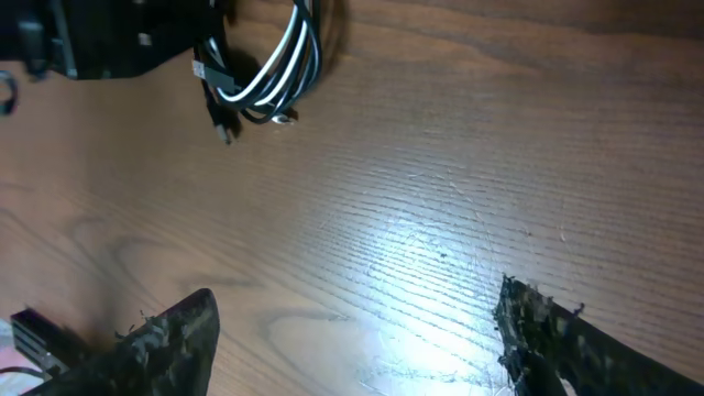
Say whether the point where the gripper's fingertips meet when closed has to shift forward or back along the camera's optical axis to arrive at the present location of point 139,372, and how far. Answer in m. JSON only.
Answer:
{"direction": "back", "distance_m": 0.027}

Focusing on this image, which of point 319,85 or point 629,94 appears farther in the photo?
point 319,85

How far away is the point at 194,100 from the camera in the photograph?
0.29m

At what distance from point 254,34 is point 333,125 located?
0.09m

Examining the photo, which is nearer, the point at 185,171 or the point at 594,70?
the point at 594,70

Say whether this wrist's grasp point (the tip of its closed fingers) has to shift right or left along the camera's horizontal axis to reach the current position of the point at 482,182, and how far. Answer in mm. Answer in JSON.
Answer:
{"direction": "right", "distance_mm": 76}

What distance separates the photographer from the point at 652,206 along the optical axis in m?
0.17

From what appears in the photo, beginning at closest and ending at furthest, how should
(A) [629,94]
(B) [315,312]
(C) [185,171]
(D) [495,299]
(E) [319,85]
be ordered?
(A) [629,94] → (D) [495,299] → (E) [319,85] → (B) [315,312] → (C) [185,171]

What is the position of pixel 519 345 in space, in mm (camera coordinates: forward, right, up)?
(90, 44, -38)

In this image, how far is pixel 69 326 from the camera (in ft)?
1.58

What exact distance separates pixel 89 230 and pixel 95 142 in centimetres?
11.0

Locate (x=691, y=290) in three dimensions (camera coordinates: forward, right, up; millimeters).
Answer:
(170, 164, -45)

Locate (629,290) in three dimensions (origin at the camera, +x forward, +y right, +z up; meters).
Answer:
(0.181, 0.144, -0.048)

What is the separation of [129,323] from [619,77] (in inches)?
19.61

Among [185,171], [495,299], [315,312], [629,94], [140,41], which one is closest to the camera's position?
[629,94]

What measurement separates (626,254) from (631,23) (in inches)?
4.33

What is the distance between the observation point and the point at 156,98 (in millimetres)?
312

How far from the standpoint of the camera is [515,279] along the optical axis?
0.674 feet

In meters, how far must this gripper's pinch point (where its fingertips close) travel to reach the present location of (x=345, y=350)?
0.20

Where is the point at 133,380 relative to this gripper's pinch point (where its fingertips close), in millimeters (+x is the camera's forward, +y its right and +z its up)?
(-29, -40, 1)

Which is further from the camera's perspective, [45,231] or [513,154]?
[45,231]

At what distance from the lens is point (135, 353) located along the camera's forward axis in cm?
6.7

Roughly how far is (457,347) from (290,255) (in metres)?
0.14

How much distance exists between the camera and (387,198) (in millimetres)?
232

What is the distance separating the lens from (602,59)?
16.7 cm

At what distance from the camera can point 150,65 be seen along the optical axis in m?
0.20

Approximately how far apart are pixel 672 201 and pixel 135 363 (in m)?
0.22
